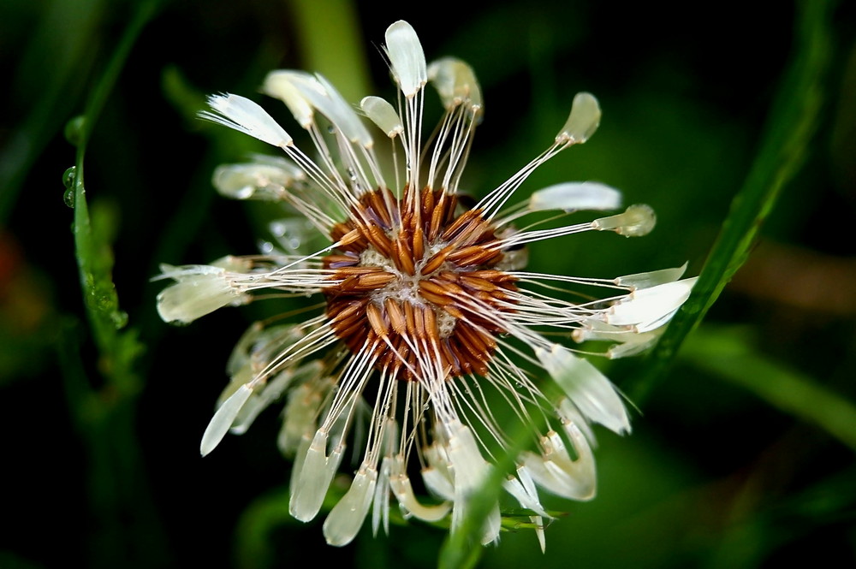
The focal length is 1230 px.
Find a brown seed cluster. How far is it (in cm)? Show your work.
Pixel: (418, 284)
Edges: (359, 198), (478, 373)
Apparent size = sqrt((478 - 359)**2 + (373 - 198)**2) = 212 px
Physical size ~ 1.4 cm
Distance from the camera = focal length * physical size / apparent size = 1230 * 1.4 / 212 = 8.1 cm
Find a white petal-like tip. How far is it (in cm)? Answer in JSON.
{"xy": [246, 118], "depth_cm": 7.8}
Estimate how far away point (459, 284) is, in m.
0.079
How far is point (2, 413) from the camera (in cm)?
10.5
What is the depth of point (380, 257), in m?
0.080
